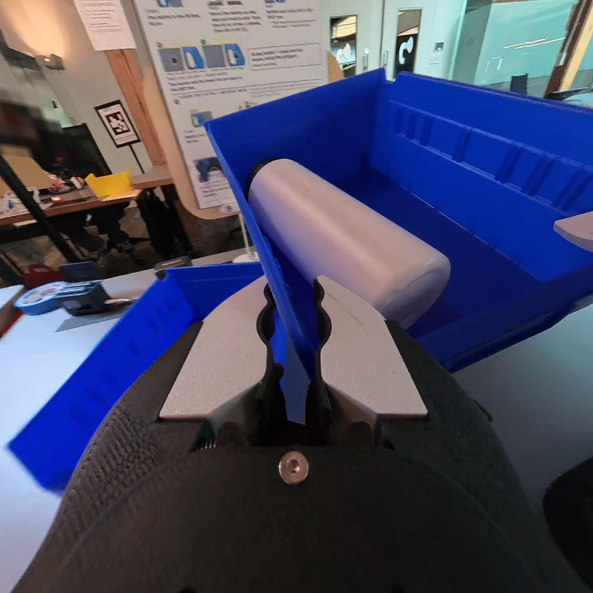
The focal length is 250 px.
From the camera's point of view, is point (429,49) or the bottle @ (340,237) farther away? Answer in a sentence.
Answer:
Between the bottle @ (340,237) and point (429,49), the greater distance from the camera belongs to point (429,49).
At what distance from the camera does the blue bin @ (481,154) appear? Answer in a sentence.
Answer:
The camera is separated from the blue bin @ (481,154) by 8.2 inches.
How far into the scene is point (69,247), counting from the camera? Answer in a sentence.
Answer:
In camera coordinates, point (69,247) has a depth of 50.5 inches.
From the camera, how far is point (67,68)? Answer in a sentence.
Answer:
The range from the camera to point (67,68) is 175.4 inches.
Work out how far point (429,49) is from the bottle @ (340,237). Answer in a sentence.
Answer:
Taking depth into account, point (429,49) and the bottle @ (340,237) are 236.3 inches apart.
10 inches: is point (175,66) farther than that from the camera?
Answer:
yes
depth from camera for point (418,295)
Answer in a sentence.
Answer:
From the look of it, point (418,295) is 5.7 inches from the camera.
